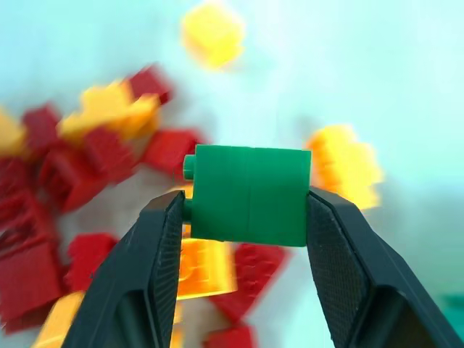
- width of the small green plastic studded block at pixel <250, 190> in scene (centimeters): 3.7
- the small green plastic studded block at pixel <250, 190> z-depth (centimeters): 9.3
